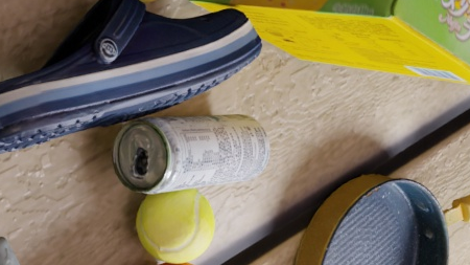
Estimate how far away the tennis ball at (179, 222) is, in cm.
78.7
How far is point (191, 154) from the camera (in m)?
0.74
